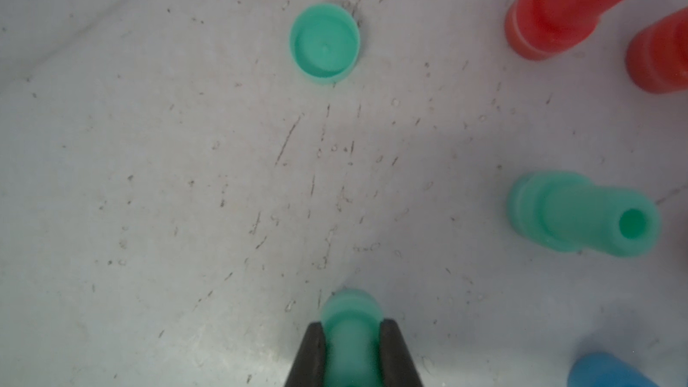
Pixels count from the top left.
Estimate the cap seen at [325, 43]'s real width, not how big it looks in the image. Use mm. 27 mm.
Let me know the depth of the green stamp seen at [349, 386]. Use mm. 73 mm.
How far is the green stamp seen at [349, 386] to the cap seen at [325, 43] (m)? 0.105 m.
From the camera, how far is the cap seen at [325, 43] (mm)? 112 mm.
